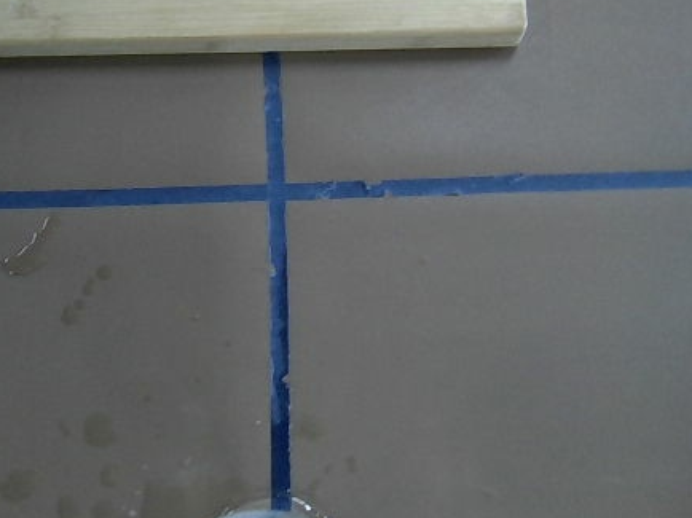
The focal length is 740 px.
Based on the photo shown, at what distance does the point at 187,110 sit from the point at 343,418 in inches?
7.59

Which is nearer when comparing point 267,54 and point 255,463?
point 255,463

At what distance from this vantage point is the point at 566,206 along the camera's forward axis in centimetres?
41.8

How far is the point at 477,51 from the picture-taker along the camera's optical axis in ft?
1.431

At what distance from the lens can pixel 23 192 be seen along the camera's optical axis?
15.78 inches

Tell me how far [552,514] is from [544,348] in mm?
85

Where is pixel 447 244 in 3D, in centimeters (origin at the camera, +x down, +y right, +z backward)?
(-0.8, 5.5, -40.8)

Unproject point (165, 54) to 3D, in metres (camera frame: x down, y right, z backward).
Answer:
(-0.117, -0.104, -0.425)

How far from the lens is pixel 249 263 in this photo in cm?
39.9

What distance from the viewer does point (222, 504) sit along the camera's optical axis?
1.205 ft

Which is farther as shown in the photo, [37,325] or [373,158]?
[373,158]

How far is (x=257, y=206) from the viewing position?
0.407m

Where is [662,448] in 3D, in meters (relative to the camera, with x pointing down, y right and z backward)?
(0.099, 0.163, -0.389)

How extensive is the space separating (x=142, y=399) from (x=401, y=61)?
9.37 inches

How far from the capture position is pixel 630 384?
1.300 ft

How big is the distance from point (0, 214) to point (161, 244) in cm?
9.1

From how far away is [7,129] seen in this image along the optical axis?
1.341ft

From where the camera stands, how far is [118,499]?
1.198 feet

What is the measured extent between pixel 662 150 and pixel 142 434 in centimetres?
32.4

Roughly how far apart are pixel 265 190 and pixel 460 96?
0.403 ft

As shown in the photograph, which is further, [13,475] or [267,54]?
[267,54]
